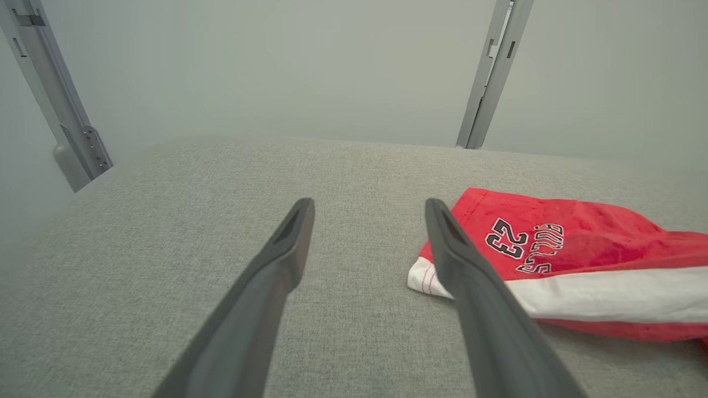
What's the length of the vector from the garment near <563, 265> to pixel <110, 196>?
43.2cm

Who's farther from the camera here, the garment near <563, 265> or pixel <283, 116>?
Pixel <283, 116>

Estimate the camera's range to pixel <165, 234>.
24.4cm

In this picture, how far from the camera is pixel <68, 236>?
24.5cm

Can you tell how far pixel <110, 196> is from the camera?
29.3cm

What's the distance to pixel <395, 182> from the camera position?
32.6cm

